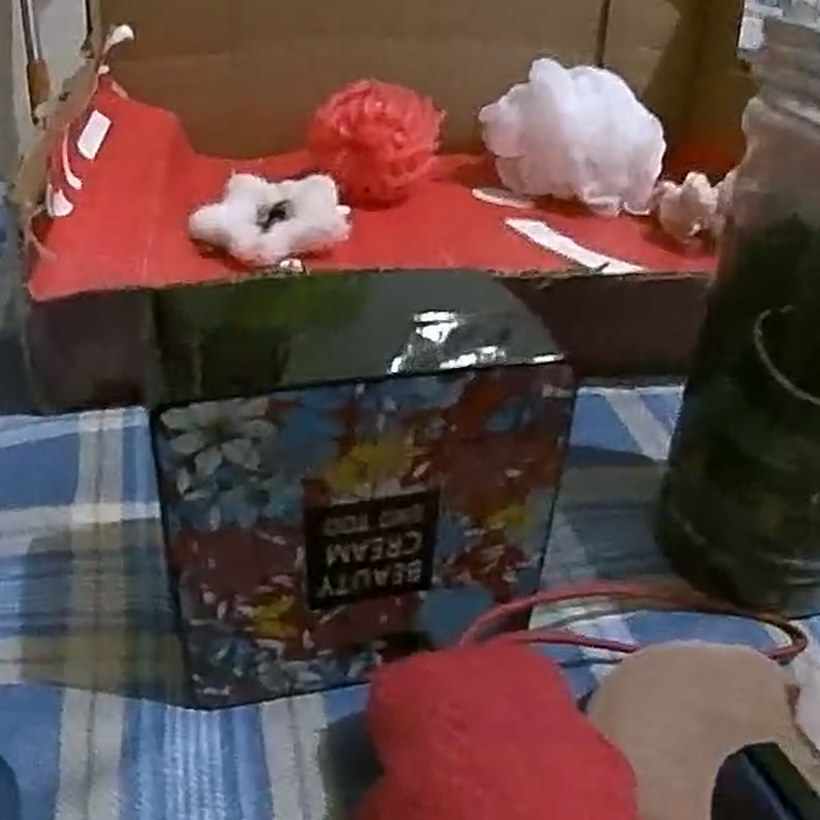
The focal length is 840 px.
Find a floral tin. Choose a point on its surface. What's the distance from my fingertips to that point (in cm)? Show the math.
Where the fingertips would meet: pixel (361, 730), depth ≈ 13.1 cm
Floral tin: pixel (363, 521), depth ≈ 13.7 cm
Forward = object depth - fingertip depth = 13.7 - 13.1 = 0.6 cm
Right of the fingertips ≈ 0.0 cm
Down from the fingertips ≈ -3.3 cm
Distance = √(forward² + right² + down²) = √(0.6² + 0.0² + (-3.3)²) = 3.4 cm
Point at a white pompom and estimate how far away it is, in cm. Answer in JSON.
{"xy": [576, 129], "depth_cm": 36.1}
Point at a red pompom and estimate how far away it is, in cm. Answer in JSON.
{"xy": [377, 136], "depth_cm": 34.4}
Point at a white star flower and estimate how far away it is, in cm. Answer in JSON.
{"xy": [267, 219], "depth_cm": 33.0}
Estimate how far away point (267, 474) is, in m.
0.126
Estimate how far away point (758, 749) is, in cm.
10.1
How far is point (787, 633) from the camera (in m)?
0.175
